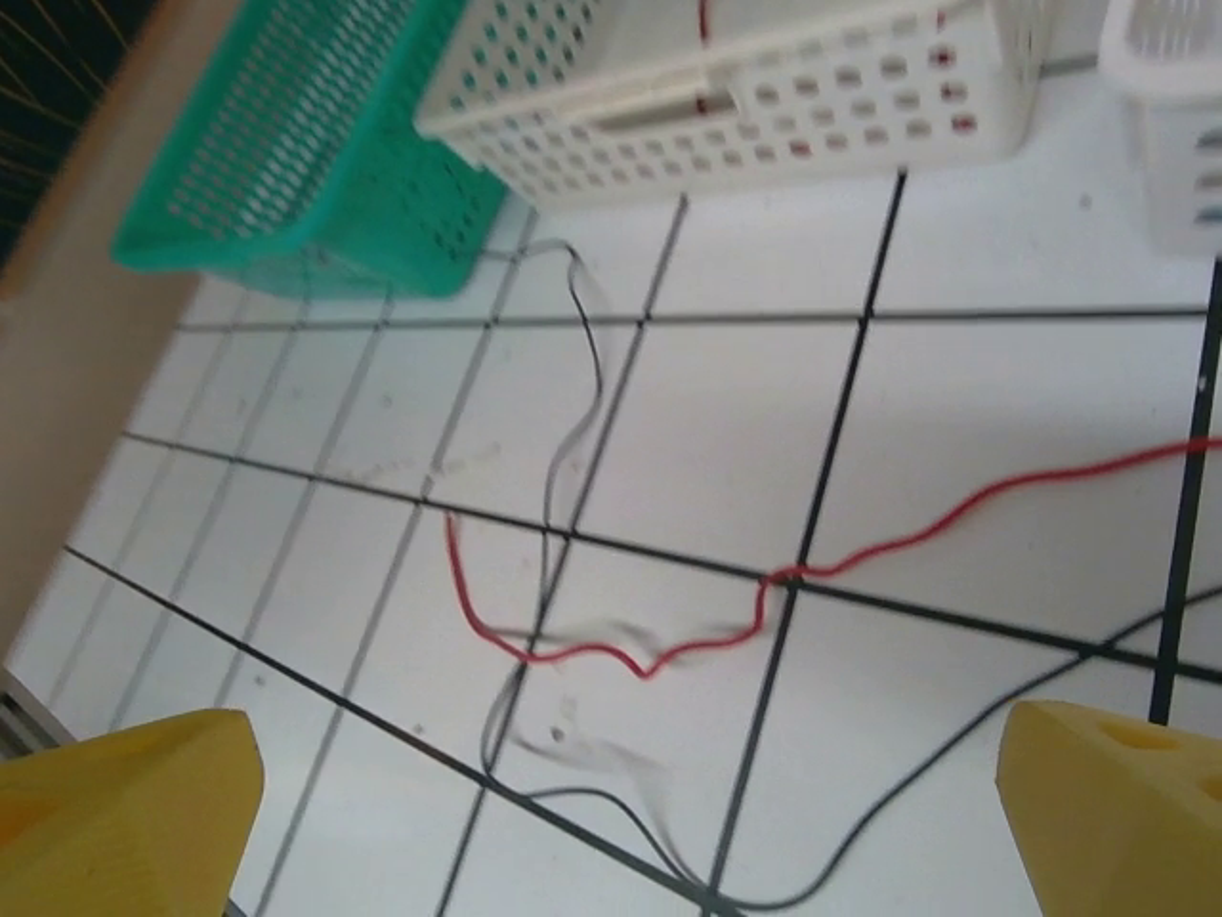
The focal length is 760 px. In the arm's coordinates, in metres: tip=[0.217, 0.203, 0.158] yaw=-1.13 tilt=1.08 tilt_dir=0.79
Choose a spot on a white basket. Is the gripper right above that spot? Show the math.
White basket: at (587, 100)
Spot straight below the gripper: (932, 817)
Gap right in the picture: about -0.053 m
Gap up in the picture: about 0.245 m
Picture right, in the arm's axes = (cos(yaw), sin(yaw)) = (cos(-1.13), sin(-1.13)) = (0.427, -0.904)
Picture up, in the arm's axes = (-sin(yaw), cos(yaw)) = (0.904, 0.427)
Move = gap right * picture right + gap up * picture up = -0.053 * (0.427, -0.904) + 0.245 * (0.904, 0.427) = (0.199, 0.153) m
Goal = tip + move = (0.217, 0.203) + (0.199, 0.153) = (0.416, 0.356) m
Length of the move = sqrt(0.199^2 + 0.153^2) = 0.251 m
Lined up (within 0.02 m)? 0.251 >= 0.02, so no
